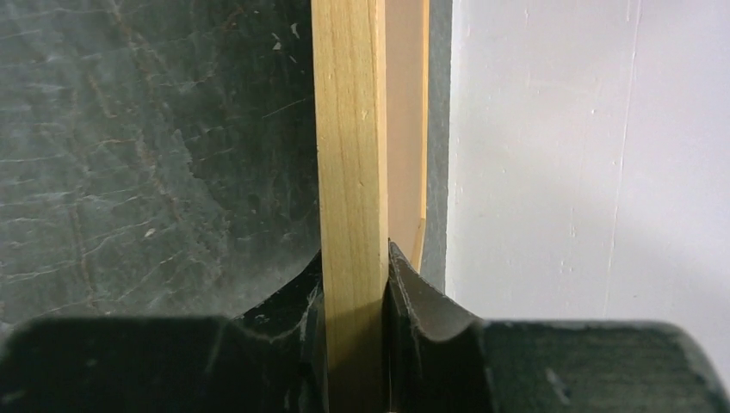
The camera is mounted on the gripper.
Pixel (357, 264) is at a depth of 96mm.
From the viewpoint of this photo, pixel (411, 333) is 60mm away.
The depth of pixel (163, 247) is 212mm.
